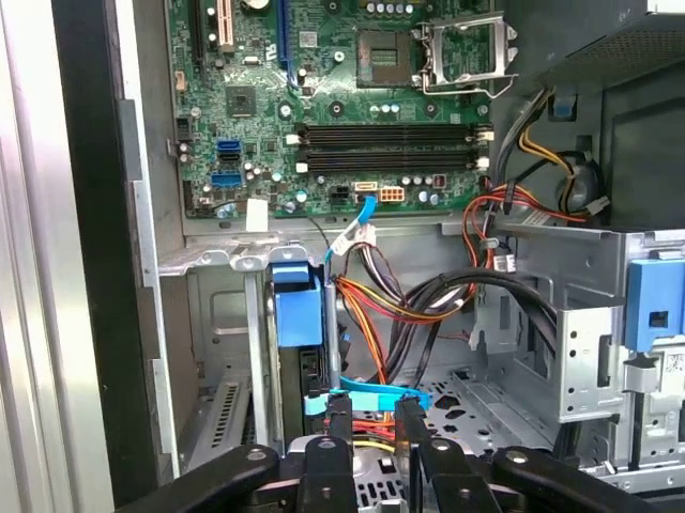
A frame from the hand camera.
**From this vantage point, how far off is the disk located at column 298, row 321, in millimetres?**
around 204 millimetres

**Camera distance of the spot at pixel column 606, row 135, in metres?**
around 0.371 metres

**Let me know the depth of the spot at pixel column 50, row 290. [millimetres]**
around 335 millimetres

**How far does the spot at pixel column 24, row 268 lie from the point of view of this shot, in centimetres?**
around 33.0 centimetres

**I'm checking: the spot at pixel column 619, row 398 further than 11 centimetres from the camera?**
yes

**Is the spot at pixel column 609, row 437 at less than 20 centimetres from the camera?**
no

